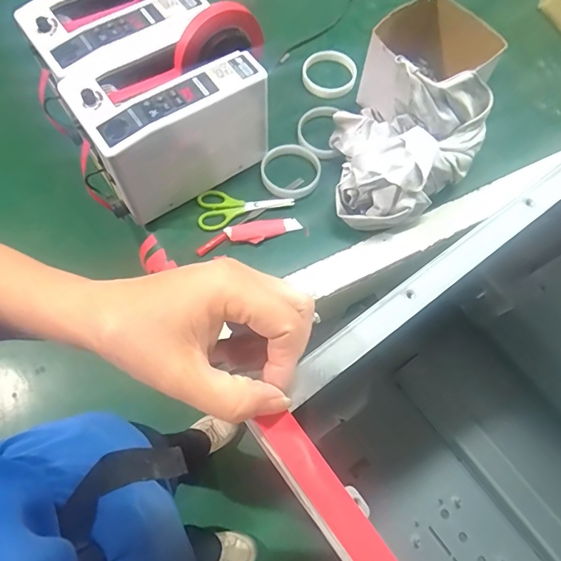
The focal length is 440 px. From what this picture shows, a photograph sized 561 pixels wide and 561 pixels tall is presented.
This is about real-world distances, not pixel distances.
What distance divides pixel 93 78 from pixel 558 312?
1.811 ft

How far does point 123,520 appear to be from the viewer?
35.5cm

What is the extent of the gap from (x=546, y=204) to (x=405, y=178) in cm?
28.0

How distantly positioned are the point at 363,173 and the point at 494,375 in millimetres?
280

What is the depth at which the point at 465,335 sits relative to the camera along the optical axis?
20.06 inches

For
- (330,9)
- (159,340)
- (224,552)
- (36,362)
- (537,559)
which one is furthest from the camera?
(36,362)

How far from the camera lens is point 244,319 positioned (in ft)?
0.609

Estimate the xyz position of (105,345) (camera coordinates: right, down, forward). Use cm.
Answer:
(-7.4, 2.8, 18.5)

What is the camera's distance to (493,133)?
0.630m

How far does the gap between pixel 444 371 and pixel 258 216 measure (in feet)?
1.007

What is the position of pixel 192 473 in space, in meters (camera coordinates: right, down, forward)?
(-0.225, 0.492, 1.112)

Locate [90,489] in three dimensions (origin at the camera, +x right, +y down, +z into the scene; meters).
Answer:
(-0.155, 0.170, 0.355)

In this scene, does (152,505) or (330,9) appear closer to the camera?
(152,505)

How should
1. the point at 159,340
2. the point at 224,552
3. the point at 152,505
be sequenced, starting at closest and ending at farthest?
1. the point at 159,340
2. the point at 152,505
3. the point at 224,552

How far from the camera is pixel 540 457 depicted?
0.726 meters

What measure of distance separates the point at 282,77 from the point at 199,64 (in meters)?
0.201

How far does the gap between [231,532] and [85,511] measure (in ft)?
2.799

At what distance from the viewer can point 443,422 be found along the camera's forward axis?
50.7cm

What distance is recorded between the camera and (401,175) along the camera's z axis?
52.3 cm

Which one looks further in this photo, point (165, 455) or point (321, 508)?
point (165, 455)

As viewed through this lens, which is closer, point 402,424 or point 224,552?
point 402,424

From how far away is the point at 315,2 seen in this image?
2.489 ft

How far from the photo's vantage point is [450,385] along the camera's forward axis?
51.2 cm
